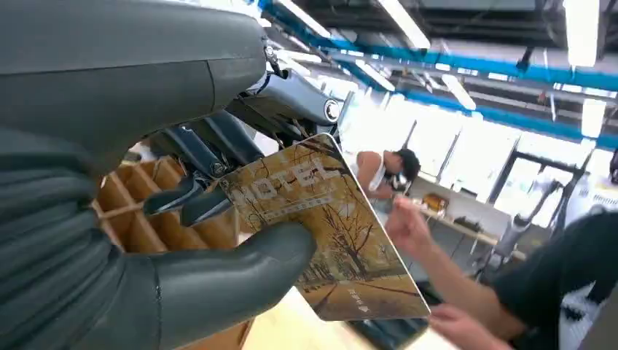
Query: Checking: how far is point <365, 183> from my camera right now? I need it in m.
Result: 2.292
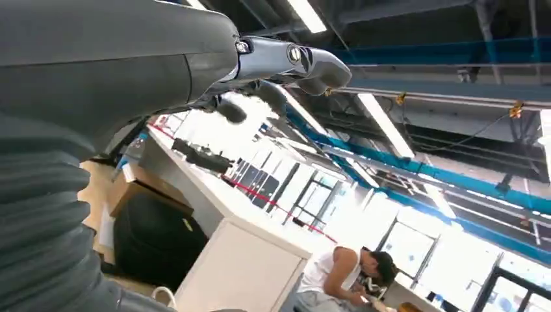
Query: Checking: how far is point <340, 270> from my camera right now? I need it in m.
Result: 2.002
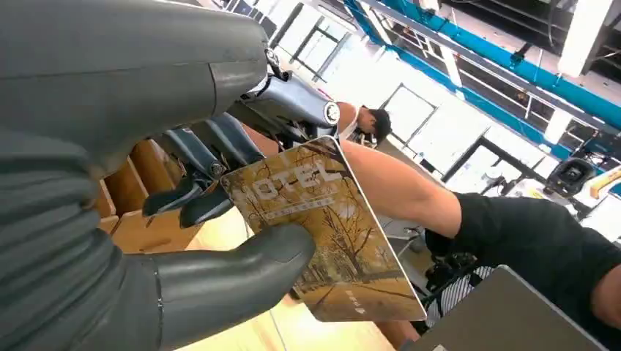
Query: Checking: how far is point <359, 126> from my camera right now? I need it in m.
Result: 2.475
